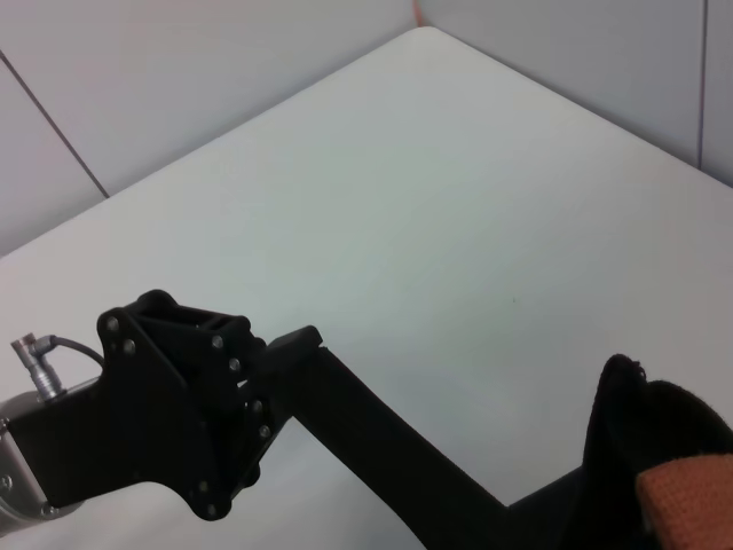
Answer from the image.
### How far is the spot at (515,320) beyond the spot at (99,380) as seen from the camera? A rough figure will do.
~280 millimetres.

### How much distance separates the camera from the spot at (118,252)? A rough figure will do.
~677 millimetres.

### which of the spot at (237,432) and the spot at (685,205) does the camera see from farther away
The spot at (685,205).

